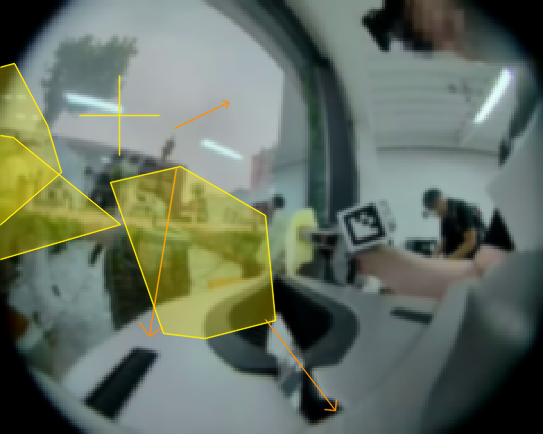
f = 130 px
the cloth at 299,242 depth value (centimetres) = 29.2
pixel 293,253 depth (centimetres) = 28.5
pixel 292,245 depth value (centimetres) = 28.2
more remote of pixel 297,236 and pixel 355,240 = pixel 297,236
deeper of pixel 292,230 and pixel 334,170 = pixel 334,170
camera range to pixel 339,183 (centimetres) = 54.7
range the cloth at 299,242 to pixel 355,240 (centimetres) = 13.6
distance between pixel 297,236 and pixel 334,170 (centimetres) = 45.0
